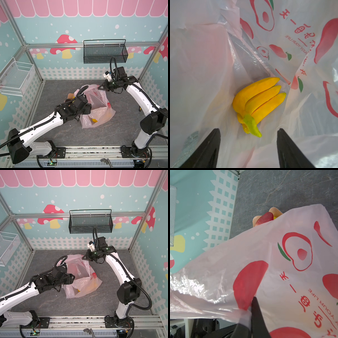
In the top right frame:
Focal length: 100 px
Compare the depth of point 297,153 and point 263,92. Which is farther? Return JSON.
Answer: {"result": "point 263,92"}
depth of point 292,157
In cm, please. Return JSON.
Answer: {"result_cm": 6.6}
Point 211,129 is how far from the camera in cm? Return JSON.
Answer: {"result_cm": 23.0}
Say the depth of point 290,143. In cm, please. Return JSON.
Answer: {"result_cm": 7.7}
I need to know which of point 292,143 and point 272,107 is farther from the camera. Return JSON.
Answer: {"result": "point 272,107"}
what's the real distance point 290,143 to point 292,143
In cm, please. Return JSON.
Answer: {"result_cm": 0.2}
